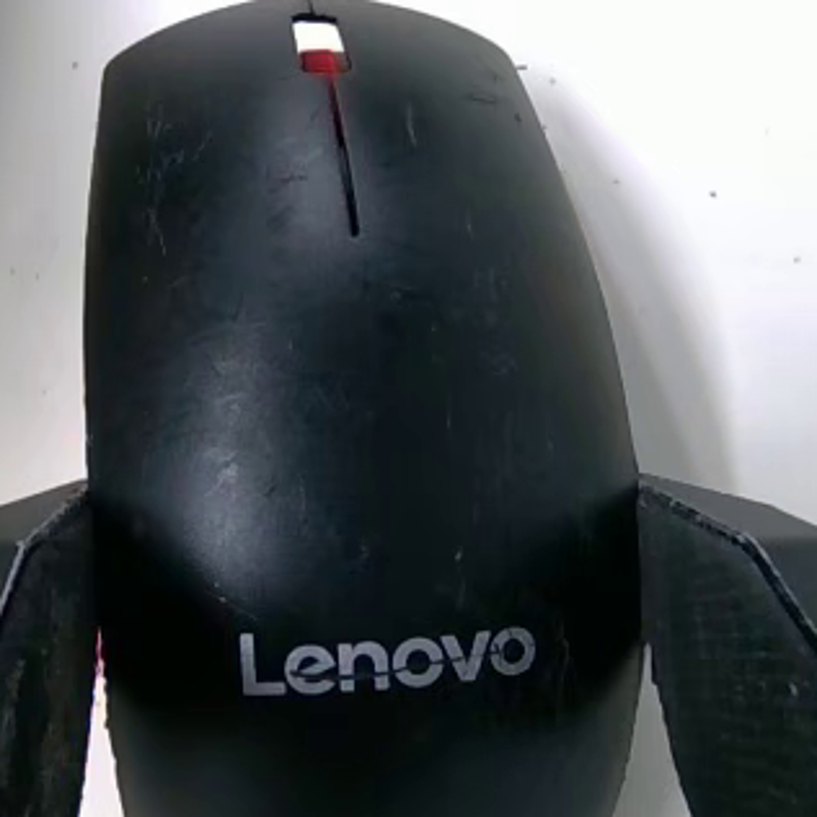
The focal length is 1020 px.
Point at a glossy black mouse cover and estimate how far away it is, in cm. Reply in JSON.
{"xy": [360, 453], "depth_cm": 8.8}
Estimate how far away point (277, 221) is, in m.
0.10
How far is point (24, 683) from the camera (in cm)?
6.9
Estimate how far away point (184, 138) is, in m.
0.11
